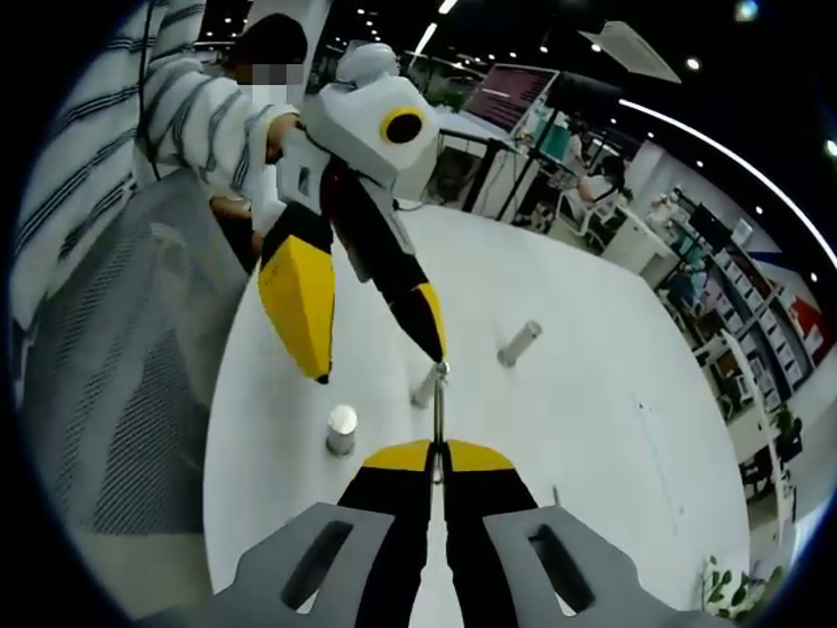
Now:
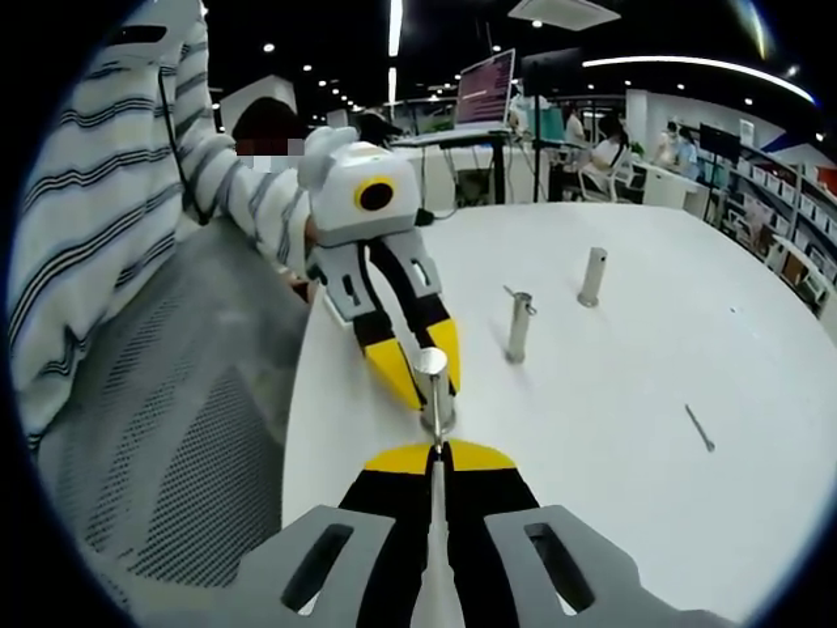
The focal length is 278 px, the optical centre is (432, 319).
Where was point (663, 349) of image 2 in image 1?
[556, 428]
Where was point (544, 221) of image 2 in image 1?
[501, 247]
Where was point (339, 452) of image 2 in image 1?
[251, 449]
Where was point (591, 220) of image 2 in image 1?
[548, 263]
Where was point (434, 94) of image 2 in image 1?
[461, 62]
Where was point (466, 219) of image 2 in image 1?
[430, 217]
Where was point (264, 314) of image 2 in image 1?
[202, 282]
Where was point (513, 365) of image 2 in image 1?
[416, 408]
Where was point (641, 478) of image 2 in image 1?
hidden
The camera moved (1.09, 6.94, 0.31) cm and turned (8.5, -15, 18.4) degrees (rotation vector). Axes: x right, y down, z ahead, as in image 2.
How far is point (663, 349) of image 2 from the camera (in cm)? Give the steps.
In image 1: (556, 428)
Lens distortion: too large to triangulate
Depth by eye ≈ 20.9 cm
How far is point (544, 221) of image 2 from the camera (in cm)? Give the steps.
In image 1: (501, 247)
Lens distortion: too large to triangulate
Depth by eye ≈ 48.6 cm
